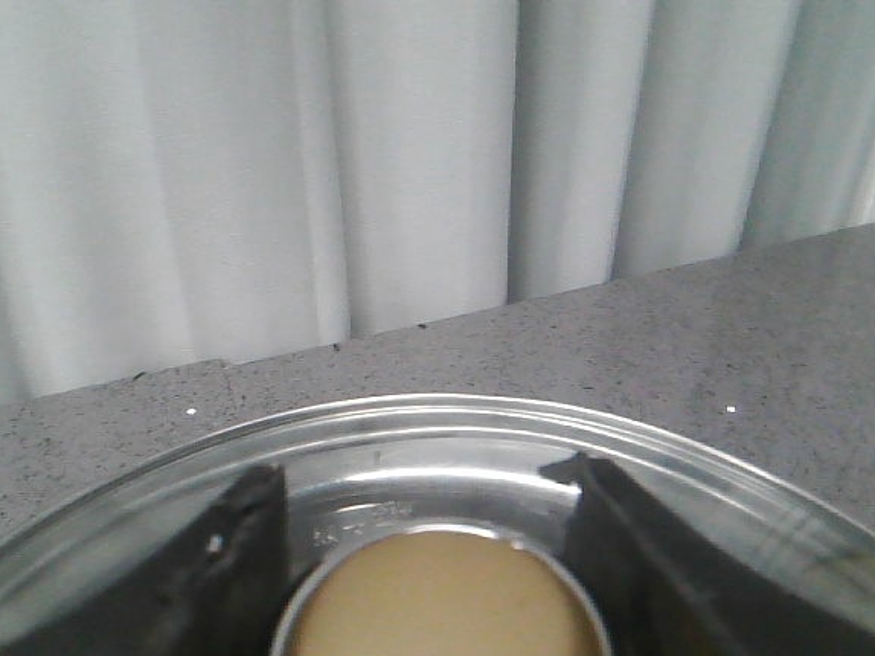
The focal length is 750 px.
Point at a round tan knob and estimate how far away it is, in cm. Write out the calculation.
Pixel: (441, 641)
Edge pixels: (278, 626), (602, 626)
Apparent span = 602 - 278 = 324 px
Real span: about 3.8 cm
Depth = focal length * real span / apparent span = 750 * 3.8 / 324 = 8.8 cm
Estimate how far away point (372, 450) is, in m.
0.220
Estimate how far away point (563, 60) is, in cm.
48.3
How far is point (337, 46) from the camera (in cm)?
42.4
